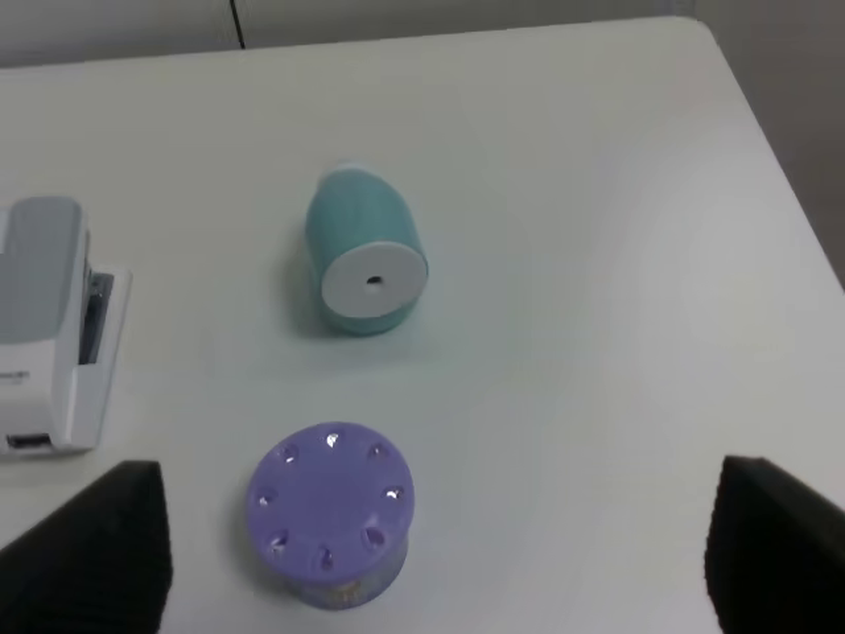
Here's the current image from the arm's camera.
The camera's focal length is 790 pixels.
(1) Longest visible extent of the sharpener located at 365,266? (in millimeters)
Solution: 98 mm
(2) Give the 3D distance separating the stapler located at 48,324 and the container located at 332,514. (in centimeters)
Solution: 18.0 cm
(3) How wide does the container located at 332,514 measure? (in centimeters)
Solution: 7.4 cm
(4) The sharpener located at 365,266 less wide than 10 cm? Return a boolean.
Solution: true
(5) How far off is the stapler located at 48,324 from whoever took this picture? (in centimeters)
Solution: 40.8 cm
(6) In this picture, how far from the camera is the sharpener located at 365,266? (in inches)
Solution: 16.5 in
